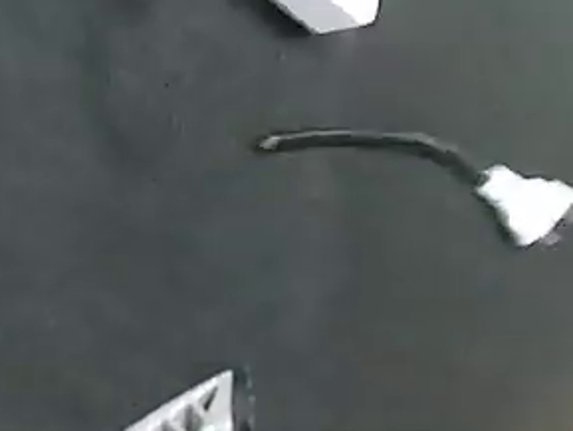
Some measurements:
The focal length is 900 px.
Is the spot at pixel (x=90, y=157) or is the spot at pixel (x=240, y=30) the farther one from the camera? spot at pixel (x=240, y=30)
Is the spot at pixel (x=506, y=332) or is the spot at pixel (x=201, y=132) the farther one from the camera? spot at pixel (x=506, y=332)
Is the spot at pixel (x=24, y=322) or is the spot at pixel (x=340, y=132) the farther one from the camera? spot at pixel (x=340, y=132)
